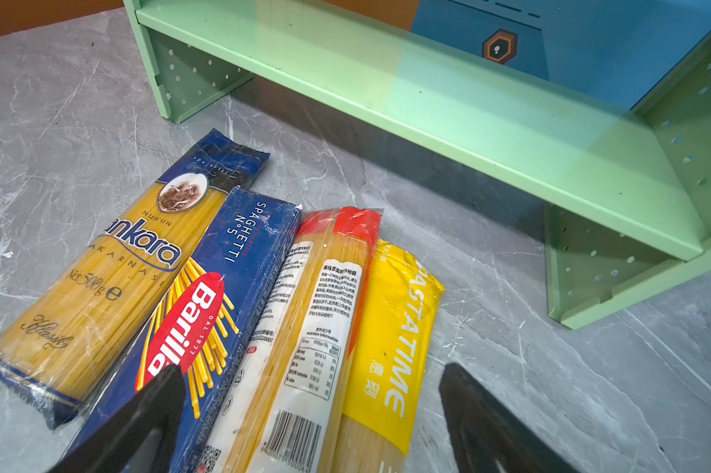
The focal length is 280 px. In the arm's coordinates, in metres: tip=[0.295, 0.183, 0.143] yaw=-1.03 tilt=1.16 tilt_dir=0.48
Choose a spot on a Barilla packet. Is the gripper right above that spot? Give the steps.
Barilla packet: pixel (221, 288)
Going straight down, the gripper lands at: (295, 411)
Offset right in the image ≈ -0.057 m
Offset up in the image ≈ 0.074 m
Image right, in the arm's axes = (cos(yaw), sin(yaw)) = (cos(-1.03), sin(-1.03)) = (0.515, -0.857)
Image up, in the arm's axes = (-sin(yaw), cos(yaw)) = (0.857, 0.515)
Move = offset right × image right + offset up × image up = -0.057 × (0.515, -0.857) + 0.074 × (0.857, 0.515) = (0.034, 0.087) m
New position = tip + move = (0.295, 0.183) + (0.034, 0.087) = (0.329, 0.270) m
Distance to move = √(0.034² + 0.087²) = 0.093 m
Lined up (within 0.02 m)? 0.093 ≥ 0.02, so no
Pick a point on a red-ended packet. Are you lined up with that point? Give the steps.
Red-ended packet: pixel (315, 322)
Going straight down, the gripper lands at: (295, 411)
Offset right in the image ≈ 0.012 m
Offset up in the image ≈ 0.050 m
Image right, in the arm's axes = (cos(yaw), sin(yaw)) = (cos(-1.03), sin(-1.03)) = (0.515, -0.857)
Image up, in the arm's axes = (-sin(yaw), cos(yaw)) = (0.857, 0.515)
Move = offset right × image right + offset up × image up = 0.012 × (0.515, -0.857) + 0.050 × (0.857, 0.515) = (0.049, 0.015) m
New position = tip + move = (0.295, 0.183) + (0.049, 0.015) = (0.344, 0.198) m
Distance to move = √(0.049² + 0.015²) = 0.051 m
Lined up (within 0.02 m)? 0.051 ≥ 0.02, so no
